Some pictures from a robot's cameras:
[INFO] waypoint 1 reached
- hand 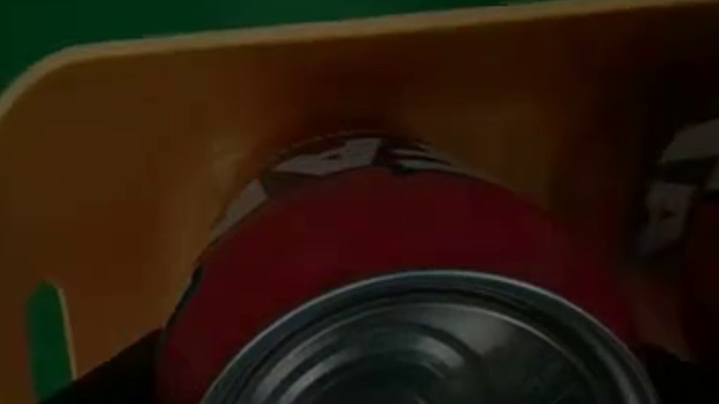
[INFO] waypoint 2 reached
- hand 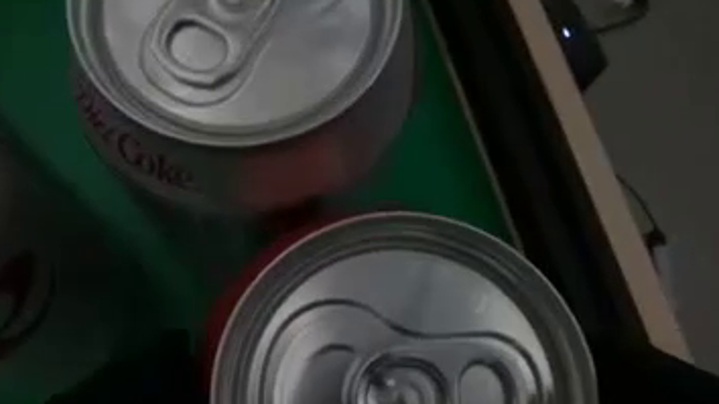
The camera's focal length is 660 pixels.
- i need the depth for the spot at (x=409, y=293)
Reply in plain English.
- The depth is 92 millimetres.
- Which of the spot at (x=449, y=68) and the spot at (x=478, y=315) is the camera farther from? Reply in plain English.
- I think the spot at (x=449, y=68).
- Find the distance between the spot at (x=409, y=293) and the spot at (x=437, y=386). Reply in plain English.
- About 13 millimetres, straight-line.
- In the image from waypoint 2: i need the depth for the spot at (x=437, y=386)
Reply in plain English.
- Somewhere near 88 millimetres.
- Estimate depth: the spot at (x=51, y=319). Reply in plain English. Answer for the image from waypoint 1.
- Looks like 212 millimetres.
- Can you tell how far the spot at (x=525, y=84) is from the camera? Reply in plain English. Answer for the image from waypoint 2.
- About 234 millimetres from the camera.
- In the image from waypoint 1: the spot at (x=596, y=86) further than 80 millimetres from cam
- Yep
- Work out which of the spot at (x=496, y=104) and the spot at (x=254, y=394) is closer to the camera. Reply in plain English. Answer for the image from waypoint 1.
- The spot at (x=254, y=394), by the look of it.
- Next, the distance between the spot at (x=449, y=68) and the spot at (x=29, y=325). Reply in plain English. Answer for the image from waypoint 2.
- It comes to 169 millimetres.
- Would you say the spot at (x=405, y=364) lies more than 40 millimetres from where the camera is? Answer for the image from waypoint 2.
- Yep
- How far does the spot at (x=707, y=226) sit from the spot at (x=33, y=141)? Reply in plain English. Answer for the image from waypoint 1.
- It's about 125 millimetres.
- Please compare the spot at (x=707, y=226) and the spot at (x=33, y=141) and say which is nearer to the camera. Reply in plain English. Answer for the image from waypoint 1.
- That's the spot at (x=707, y=226).
